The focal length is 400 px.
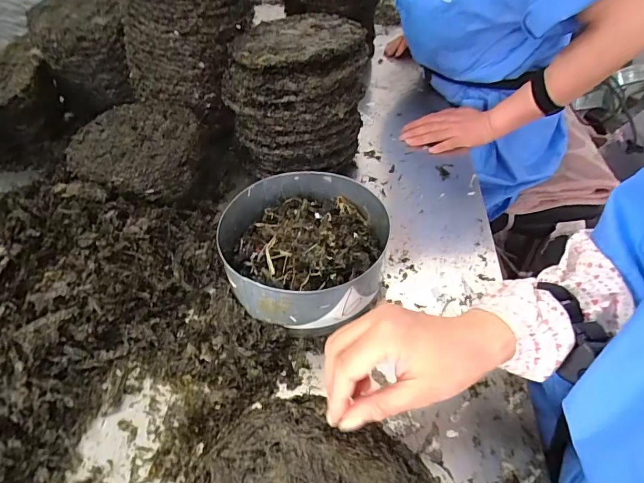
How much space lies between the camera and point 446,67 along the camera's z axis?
2.741ft

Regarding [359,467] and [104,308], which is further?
[104,308]

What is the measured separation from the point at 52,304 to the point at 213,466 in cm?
27.2

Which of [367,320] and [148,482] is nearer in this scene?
[367,320]

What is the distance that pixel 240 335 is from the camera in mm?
453

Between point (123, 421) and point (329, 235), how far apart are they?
0.308 m

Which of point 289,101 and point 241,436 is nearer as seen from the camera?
point 241,436

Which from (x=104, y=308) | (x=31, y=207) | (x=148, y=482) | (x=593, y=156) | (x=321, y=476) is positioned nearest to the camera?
(x=321, y=476)

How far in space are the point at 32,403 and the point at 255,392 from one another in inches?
8.71

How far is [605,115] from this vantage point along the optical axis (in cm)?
187.7

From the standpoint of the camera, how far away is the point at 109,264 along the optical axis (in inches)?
18.23

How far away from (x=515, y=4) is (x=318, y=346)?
0.623m

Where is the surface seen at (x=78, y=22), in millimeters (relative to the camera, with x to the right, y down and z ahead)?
(-419, -375, 675)

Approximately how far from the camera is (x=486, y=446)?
1.281 feet

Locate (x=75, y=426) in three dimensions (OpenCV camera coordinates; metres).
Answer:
(-0.254, 0.190, 0.397)

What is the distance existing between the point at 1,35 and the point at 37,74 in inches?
42.20

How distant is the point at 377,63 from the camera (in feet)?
3.519

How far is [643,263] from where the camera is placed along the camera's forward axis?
0.341 meters

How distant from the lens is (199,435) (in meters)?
0.384

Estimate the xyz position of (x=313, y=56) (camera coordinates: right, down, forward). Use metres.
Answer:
(-0.013, -0.253, 0.551)

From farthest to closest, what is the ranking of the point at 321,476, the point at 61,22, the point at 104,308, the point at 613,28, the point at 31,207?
the point at 61,22, the point at 613,28, the point at 31,207, the point at 104,308, the point at 321,476

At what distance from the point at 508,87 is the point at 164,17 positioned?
63.7 centimetres

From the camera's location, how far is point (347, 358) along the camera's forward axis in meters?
0.286
